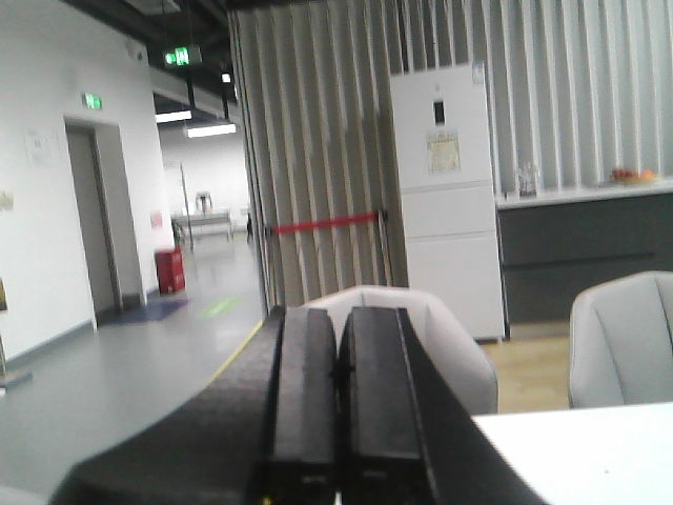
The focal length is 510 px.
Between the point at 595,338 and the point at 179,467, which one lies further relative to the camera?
the point at 595,338

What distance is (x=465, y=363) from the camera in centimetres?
108.4

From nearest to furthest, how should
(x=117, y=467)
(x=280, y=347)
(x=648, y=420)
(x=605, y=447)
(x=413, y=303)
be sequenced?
(x=117, y=467)
(x=280, y=347)
(x=605, y=447)
(x=648, y=420)
(x=413, y=303)

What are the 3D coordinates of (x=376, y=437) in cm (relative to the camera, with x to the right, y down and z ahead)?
(0.6, 3.0, 7.4)

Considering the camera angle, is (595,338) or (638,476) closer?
(638,476)

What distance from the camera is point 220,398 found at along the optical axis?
0.080 m

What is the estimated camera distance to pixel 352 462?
0.072m

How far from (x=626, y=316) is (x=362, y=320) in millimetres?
1118

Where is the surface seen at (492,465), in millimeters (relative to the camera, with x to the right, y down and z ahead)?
(21, 32, 69)

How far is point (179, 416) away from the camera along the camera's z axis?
0.075 meters

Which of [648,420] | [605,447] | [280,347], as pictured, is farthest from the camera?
[648,420]

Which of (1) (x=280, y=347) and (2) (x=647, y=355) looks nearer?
(1) (x=280, y=347)

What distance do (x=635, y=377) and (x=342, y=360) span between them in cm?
111.2

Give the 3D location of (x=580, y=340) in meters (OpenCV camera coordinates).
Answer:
(0.479, 0.219, 1.023)

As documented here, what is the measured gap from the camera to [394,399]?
82mm

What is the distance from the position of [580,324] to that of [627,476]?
15.40 inches

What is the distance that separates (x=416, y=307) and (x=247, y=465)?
115.0 cm

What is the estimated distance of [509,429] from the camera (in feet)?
2.784

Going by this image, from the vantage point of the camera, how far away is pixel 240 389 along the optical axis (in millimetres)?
82

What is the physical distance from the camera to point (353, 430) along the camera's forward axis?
75mm

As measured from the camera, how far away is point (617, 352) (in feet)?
3.356
